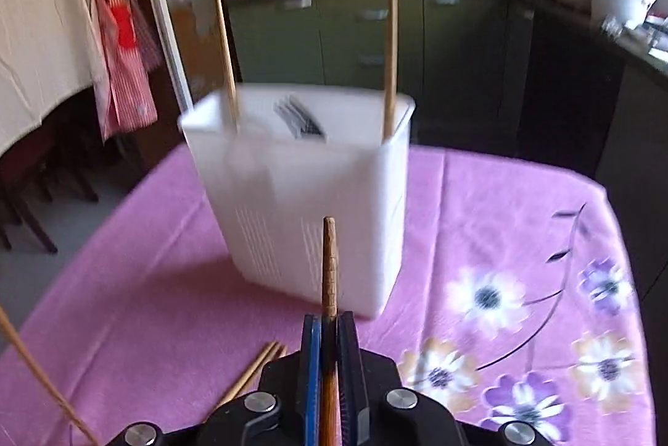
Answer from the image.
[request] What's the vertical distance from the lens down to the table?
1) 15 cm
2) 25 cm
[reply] 2)
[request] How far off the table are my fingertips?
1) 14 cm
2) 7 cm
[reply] 1)
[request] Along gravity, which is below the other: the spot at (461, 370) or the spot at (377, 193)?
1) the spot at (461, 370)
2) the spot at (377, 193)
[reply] 1)
